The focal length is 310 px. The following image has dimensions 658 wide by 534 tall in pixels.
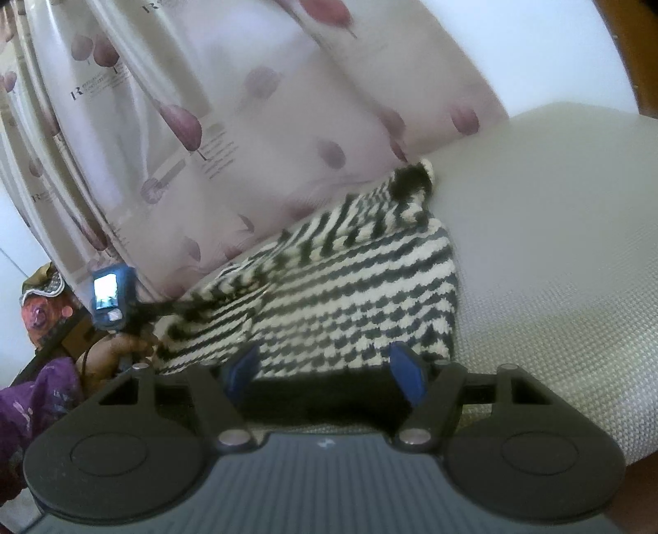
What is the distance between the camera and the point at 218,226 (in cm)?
82.3

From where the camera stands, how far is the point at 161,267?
906 millimetres

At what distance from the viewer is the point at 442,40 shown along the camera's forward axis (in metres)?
0.424

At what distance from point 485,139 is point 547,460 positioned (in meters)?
0.592

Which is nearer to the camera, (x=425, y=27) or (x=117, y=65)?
(x=425, y=27)

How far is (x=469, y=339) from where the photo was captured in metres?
0.191

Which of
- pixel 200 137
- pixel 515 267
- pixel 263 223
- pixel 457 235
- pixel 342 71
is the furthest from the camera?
pixel 263 223

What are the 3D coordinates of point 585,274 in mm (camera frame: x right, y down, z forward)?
(179, -3, 162)

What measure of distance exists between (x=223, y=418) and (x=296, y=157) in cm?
67.9

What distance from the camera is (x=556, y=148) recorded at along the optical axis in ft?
1.061

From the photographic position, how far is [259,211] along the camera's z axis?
75.1 cm

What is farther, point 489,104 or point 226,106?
point 226,106

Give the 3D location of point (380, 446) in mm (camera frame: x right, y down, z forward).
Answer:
(10, 33, 54)

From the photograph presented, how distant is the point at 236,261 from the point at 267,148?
32.5 centimetres

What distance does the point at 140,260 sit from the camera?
86.6 centimetres

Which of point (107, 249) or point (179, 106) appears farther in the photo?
point (107, 249)

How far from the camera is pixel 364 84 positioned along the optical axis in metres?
0.507

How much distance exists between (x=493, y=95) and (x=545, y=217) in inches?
16.28

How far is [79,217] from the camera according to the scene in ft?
2.642

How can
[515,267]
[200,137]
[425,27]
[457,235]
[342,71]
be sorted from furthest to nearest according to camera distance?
1. [200,137]
2. [342,71]
3. [425,27]
4. [457,235]
5. [515,267]

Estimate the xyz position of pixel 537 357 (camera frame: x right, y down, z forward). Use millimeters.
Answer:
(120, 46, 145)

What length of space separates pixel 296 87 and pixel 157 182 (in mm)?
501

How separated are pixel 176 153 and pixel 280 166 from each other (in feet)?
1.022
